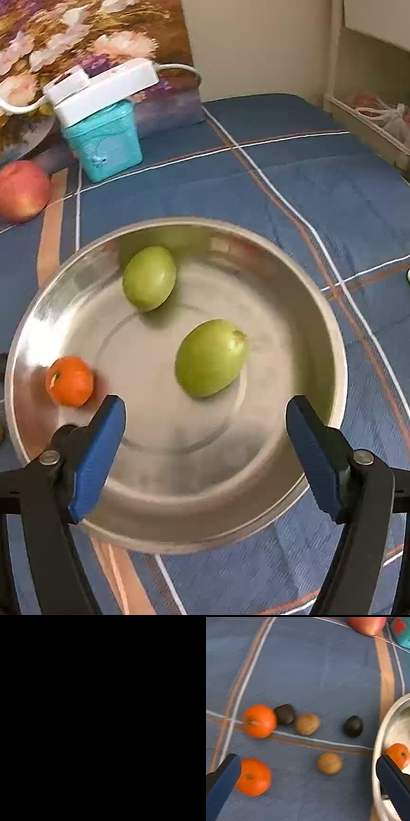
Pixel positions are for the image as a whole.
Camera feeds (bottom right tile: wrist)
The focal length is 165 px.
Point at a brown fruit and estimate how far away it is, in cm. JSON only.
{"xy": [329, 763], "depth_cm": 16.8}
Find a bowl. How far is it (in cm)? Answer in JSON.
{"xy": [382, 727], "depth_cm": 18.1}
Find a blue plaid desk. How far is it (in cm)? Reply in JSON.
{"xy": [304, 657], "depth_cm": 23.7}
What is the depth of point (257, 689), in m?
0.209
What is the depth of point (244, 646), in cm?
23.0
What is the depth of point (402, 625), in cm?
27.7
